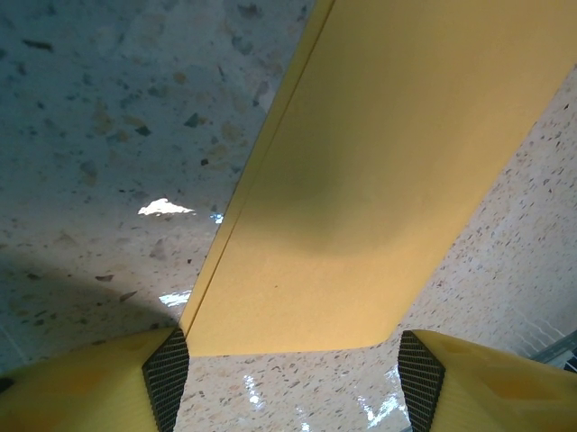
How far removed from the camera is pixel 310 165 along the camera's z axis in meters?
0.08

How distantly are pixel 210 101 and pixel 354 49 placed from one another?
3.2 cm

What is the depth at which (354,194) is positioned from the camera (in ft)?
0.31

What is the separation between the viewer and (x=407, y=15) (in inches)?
2.88

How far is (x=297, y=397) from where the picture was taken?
15.1cm

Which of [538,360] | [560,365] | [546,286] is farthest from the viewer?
[560,365]

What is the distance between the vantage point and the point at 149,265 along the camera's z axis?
0.249 ft

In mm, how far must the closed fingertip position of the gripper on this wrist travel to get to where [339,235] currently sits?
33

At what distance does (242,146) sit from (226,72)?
1.5 cm

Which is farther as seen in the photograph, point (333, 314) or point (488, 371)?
point (333, 314)

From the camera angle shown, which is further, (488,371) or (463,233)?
(463,233)

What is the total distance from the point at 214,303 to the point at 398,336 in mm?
110

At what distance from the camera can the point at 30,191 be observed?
5.7 centimetres

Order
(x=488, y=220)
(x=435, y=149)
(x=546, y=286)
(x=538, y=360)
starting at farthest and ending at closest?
1. (x=538, y=360)
2. (x=546, y=286)
3. (x=488, y=220)
4. (x=435, y=149)

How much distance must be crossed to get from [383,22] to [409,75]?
0.052 ft

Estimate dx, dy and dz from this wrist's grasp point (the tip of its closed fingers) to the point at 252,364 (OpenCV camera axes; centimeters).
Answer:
(-1.3, 1.6, 2.5)

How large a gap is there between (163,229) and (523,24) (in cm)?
10.5

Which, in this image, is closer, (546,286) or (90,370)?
(90,370)

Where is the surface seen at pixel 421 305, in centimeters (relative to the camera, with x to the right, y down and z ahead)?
(6.2, 4.2, 16.2)

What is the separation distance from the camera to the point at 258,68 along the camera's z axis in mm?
64

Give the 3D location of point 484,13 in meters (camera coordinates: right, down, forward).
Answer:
(0.047, -0.048, 0.083)

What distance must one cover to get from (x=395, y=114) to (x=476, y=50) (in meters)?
0.03

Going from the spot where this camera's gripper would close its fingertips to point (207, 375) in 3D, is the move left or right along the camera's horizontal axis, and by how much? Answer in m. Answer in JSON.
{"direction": "left", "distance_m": 0.027}

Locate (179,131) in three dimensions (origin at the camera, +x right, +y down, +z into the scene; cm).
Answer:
(-2.0, -1.5, 6.3)

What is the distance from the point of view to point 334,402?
17.6 centimetres

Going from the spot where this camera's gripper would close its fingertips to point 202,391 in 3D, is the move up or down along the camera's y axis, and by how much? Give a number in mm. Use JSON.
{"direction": "down", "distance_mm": 22}

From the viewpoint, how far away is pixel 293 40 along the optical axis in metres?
0.06
